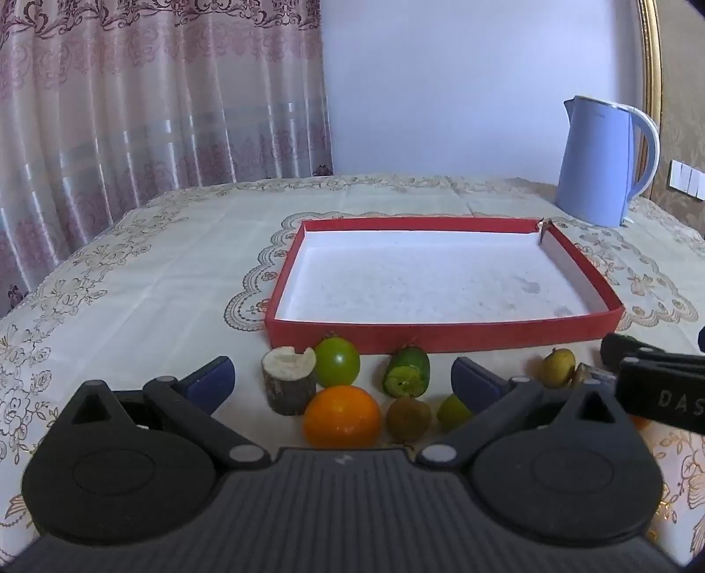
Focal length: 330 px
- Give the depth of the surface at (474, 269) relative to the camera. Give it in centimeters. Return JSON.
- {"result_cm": 33.3}
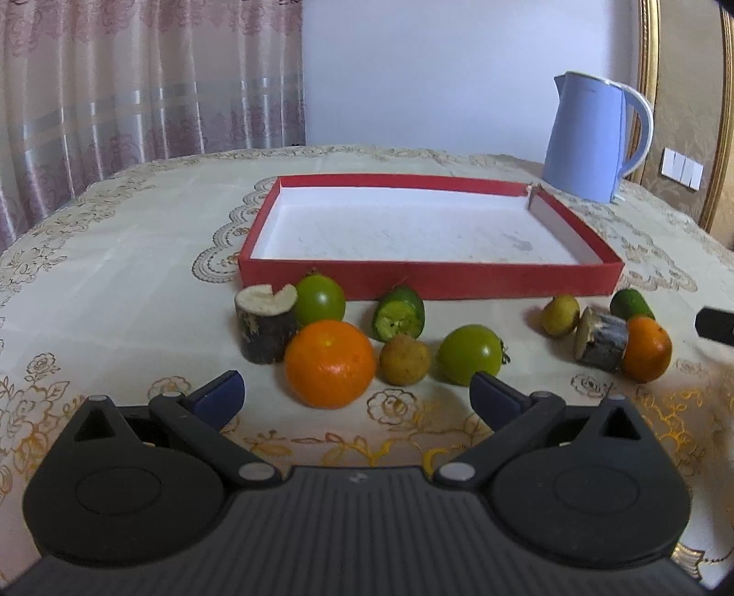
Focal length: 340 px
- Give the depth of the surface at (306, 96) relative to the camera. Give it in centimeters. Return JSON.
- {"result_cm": 118.5}
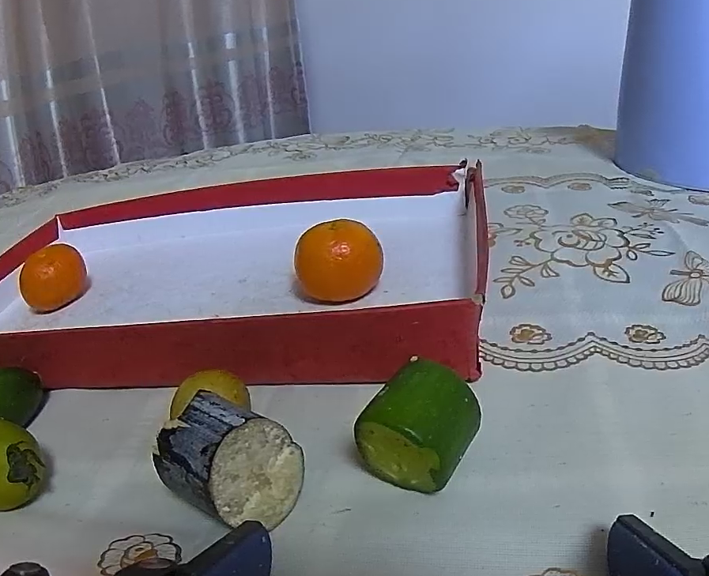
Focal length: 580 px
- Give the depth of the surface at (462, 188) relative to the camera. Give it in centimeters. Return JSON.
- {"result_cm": 36.7}
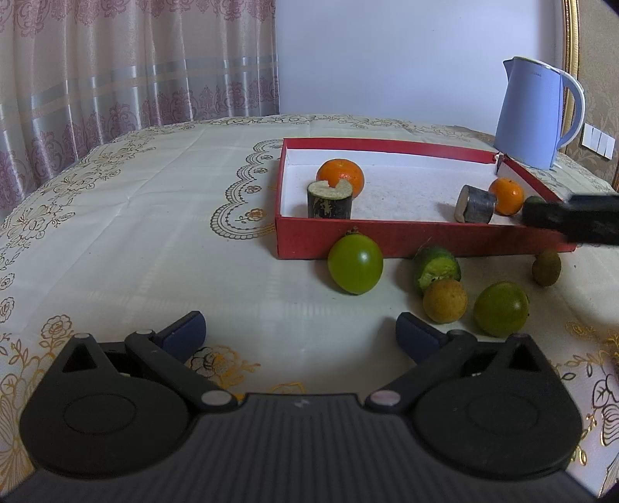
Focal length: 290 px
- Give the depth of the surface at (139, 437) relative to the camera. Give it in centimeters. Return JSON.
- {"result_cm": 4.2}
